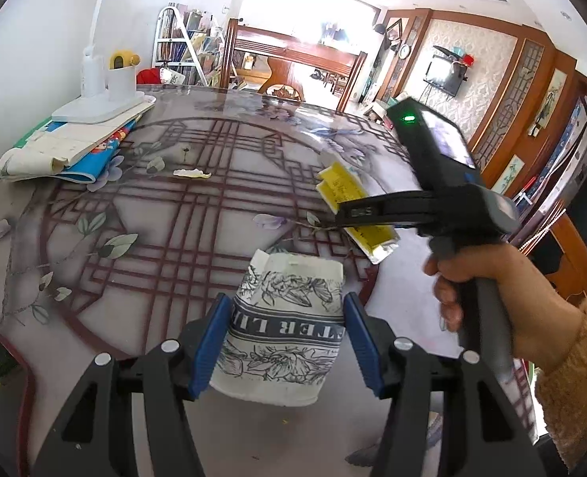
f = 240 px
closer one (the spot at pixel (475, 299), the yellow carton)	the spot at pixel (475, 299)
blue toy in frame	no
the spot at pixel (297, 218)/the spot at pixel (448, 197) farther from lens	the spot at pixel (297, 218)
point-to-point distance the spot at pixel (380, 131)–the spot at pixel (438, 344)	607 mm
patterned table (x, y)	(218, 208)
